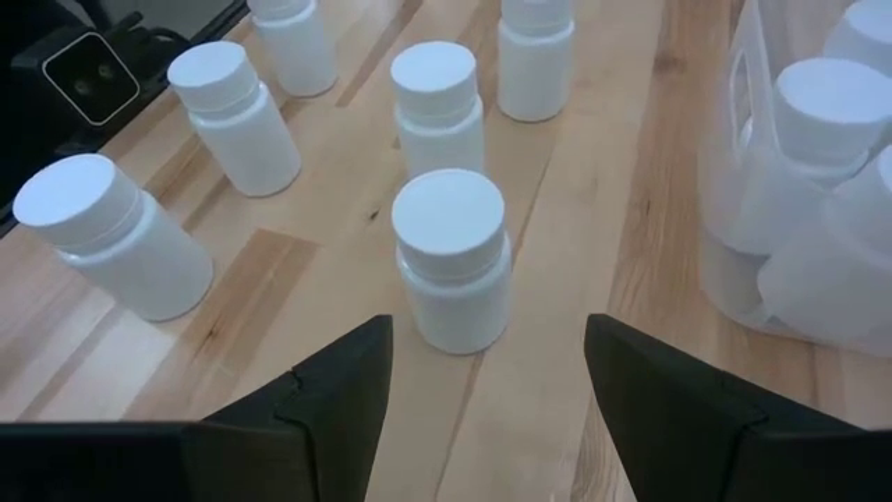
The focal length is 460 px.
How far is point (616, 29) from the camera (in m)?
0.312
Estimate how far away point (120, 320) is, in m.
0.212
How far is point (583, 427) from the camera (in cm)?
16.7
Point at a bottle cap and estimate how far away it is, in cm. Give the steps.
Pixel: (78, 200)
Edge pixels: (46, 241), (115, 166)
Size in the image = √((115 - 46)² + (241 - 166)²) = 102 px
Real size ≈ 3.5 cm
Distance from the camera = focal length × real size / size in the image = 460 × 3.5 / 102 = 15.8 cm
